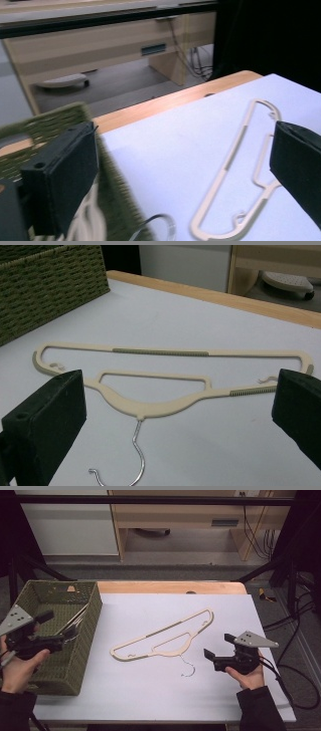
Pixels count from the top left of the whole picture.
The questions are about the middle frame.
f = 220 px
Give the depth of the spot at pixel <145, 449> relative to the camera. Use inches. Roughly is fine.
9 in.
depth from camera for the spot at pixel <197, 316>
Use inches. Roughly is fine.
16 in.
Need depth of the spot at pixel <91, 280> from the camera. Use inches. Roughly is fine.
19 in.
Say how far the spot at pixel <197, 316> is from the spot at pixel <83, 470>. Use inches. Roughly is fine.
12 in.
What distance separates the spot at pixel <155, 323> from the camera, in inches? Roughly is fine.
16 in.
